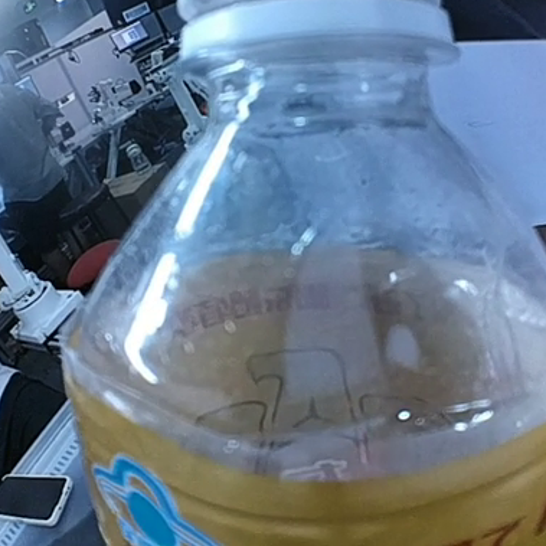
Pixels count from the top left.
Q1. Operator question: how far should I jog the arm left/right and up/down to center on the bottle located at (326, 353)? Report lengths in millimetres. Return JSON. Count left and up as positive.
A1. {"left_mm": 1, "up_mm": 52}

